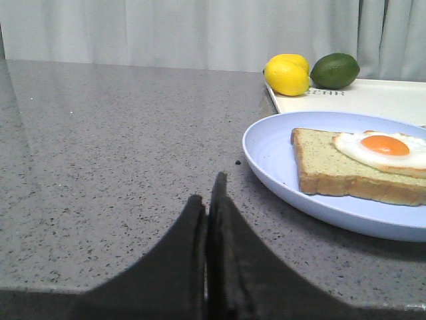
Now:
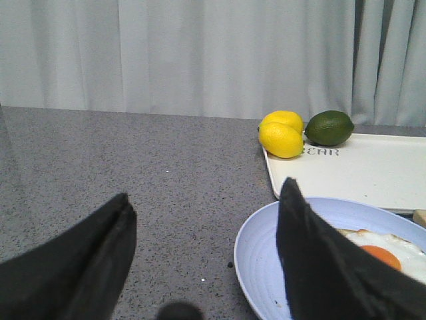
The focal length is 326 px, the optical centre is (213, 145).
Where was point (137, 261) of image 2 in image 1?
[146, 158]
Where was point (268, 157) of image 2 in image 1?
[274, 94]
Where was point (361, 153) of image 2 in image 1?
[367, 94]
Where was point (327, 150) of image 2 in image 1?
[333, 92]
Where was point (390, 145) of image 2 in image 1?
[395, 89]
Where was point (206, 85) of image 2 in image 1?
[211, 36]
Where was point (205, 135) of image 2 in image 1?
[210, 82]
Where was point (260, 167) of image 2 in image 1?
[266, 102]
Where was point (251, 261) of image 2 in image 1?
[259, 156]
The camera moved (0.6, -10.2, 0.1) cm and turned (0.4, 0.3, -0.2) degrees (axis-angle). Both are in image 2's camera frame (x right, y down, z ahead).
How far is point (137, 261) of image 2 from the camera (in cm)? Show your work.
Same point in image 1: (146, 158)
Lens distortion: small
Corrected for the turn = (146, 158) rotated by (-0.4, -0.3, 0.2) degrees = (144, 160)
Disparity in y = 160 − 261 = -101 px
Pixels from centre = 160 − 145 = 15 px
Depth = (focal length × move down − pixels from centre × move ahead) ÷ disparity = (326 × (-10.2) − 15 × 0.1) ÷ (-101) = (-3325.2 − 1.5) ÷ (-101) = -3326.7 ÷ (-101) = 32.9 cm
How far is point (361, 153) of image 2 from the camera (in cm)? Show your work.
Same point in image 1: (367, 94)
Lens distortion: small
Corrected for the turn = (367, 94) rotated by (-0.4, -0.3, 0.2) degrees = (365, 97)
Disparity in y = 97 − 153 = -56 px
Pixels from centre = 97 − 145 = -48 px
Depth = (focal length × move down − pixels from centre × move ahead) ÷ disparity = (326 × (-10.2) − (-48) × 0.1) ÷ (-56) = (-3325.2 − (-4.8)) ÷ (-56) = -3320.4 ÷ (-56) = 59.3 cm
